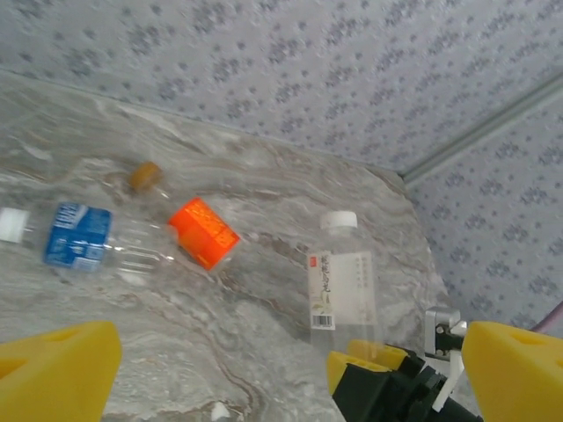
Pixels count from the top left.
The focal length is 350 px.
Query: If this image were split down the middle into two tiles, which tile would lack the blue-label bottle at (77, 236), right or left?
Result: right
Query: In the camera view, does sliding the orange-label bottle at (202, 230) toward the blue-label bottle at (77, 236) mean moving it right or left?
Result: left
